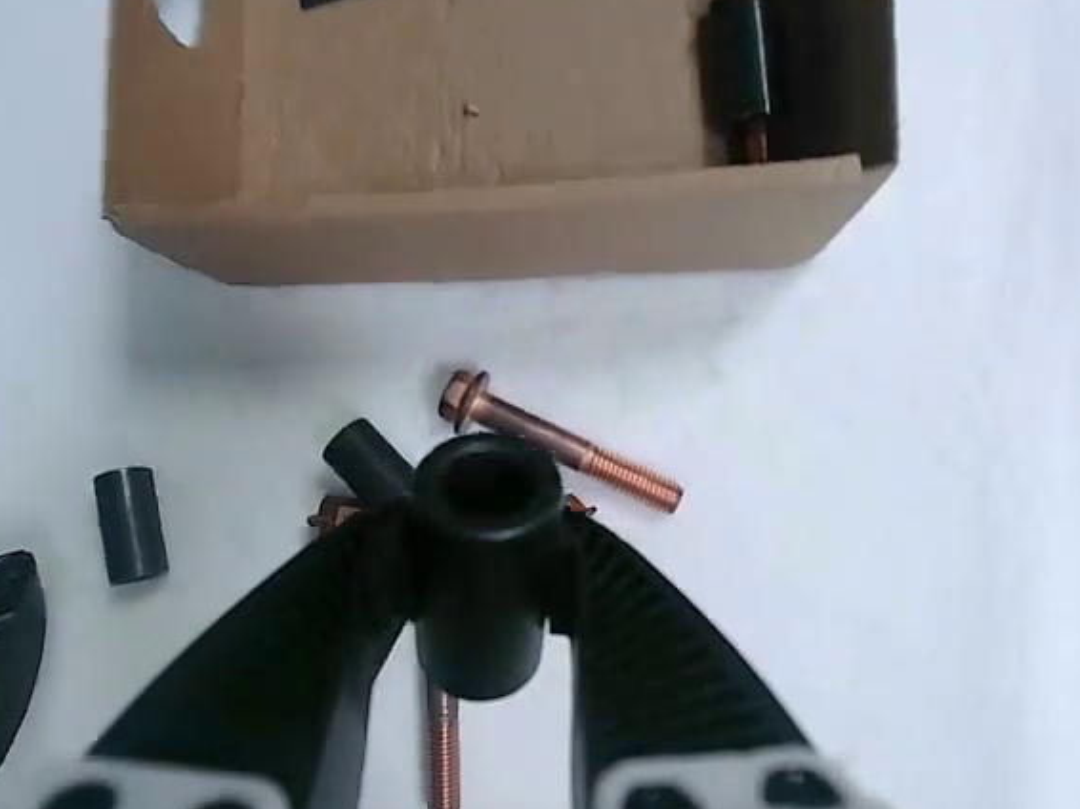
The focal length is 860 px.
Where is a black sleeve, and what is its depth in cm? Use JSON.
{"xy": [483, 565], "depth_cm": 11.8}
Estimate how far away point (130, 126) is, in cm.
23.4
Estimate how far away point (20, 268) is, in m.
0.298
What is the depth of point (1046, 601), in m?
0.230
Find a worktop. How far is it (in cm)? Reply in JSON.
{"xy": [955, 426], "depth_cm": 24.0}
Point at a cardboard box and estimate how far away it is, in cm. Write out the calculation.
Location: (456, 224)
Opposite edges: (107, 116), (895, 116)
Size in the image = 895 − 107 = 788 px
Physical size ≈ 19.7 cm
Distance = focal length × physical size ÷ size in the image = 860 × 19.7 ÷ 788 = 21.5 cm
